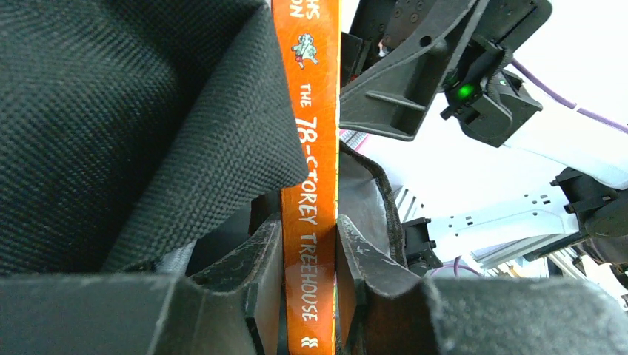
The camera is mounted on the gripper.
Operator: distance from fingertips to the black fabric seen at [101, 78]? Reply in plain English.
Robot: The fingertips are 0.097 m from the black fabric seen at [101, 78].
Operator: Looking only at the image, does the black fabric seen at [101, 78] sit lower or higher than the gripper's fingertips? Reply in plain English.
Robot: The black fabric seen at [101, 78] is higher in the image.
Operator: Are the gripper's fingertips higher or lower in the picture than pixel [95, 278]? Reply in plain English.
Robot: In the picture, the gripper's fingertips appear higher than pixel [95, 278].
